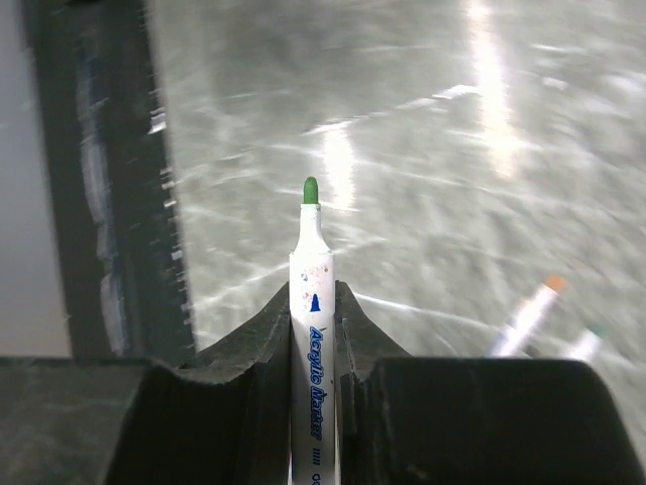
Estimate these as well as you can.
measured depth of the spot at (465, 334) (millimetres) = 229
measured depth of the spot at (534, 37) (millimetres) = 217
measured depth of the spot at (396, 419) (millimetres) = 31
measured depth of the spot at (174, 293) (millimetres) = 290
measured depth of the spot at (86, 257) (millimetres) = 312
